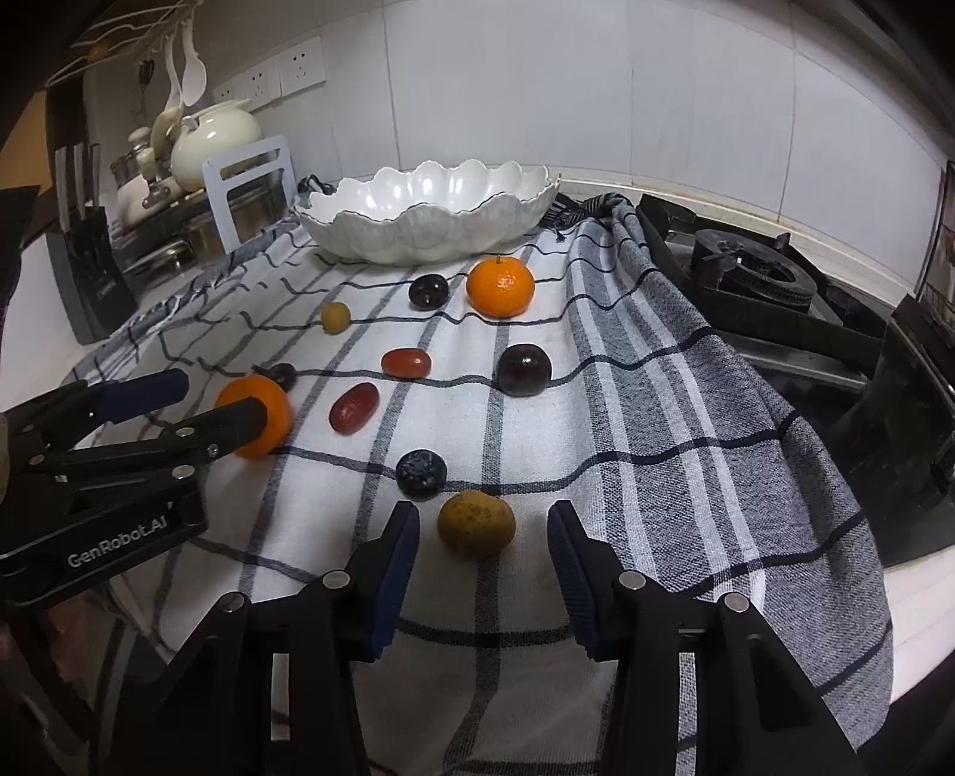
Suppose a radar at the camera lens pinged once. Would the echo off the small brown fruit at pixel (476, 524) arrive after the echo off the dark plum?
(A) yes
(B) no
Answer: B
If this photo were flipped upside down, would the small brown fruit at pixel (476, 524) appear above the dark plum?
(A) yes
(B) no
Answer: A
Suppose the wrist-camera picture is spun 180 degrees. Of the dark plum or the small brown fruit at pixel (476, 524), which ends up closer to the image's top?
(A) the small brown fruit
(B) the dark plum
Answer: A
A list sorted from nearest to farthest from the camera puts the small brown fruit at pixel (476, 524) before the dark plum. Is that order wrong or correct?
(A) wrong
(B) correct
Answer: B
